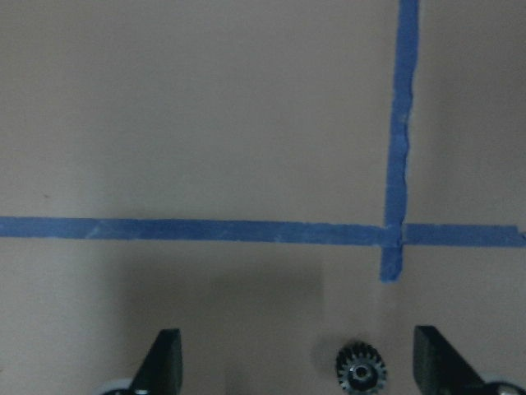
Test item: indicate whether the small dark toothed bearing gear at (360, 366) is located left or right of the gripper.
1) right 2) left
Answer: 1
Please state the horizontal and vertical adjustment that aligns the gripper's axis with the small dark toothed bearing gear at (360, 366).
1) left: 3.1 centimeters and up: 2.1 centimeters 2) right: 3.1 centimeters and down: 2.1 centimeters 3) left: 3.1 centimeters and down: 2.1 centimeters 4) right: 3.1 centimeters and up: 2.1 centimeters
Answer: 2
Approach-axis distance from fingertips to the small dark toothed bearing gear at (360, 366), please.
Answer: 1.2 centimeters.
